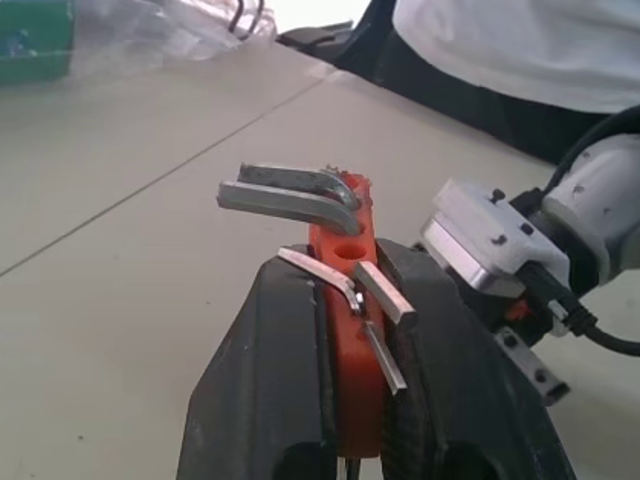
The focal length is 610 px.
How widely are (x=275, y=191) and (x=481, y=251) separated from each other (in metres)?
0.185

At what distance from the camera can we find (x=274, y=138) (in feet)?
1.775

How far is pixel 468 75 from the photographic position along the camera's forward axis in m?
0.724

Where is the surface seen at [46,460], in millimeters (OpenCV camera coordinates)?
(-105, 85, 230)

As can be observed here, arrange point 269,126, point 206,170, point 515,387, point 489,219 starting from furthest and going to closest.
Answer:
point 269,126 → point 206,170 → point 489,219 → point 515,387

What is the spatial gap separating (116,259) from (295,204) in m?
0.271

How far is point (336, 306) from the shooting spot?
0.077 metres

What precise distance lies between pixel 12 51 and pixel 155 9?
0.466 ft

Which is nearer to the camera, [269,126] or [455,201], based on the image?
[455,201]

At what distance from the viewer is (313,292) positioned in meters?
0.077

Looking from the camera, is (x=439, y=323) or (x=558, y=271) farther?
(x=558, y=271)

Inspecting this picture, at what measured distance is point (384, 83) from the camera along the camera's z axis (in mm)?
804

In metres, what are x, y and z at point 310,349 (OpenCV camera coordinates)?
(-0.001, 0.012, 0.068)

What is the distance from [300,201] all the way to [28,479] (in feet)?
0.639

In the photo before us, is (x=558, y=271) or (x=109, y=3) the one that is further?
(x=109, y=3)

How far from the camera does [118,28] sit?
530 millimetres

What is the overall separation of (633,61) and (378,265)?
0.665 m

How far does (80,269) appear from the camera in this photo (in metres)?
0.319

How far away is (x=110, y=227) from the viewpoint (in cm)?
35.9

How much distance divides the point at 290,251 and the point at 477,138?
705 millimetres

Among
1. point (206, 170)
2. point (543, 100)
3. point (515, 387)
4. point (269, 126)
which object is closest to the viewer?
point (515, 387)

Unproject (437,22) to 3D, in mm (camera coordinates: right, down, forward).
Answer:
(141, -262, 725)

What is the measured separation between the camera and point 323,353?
68 mm
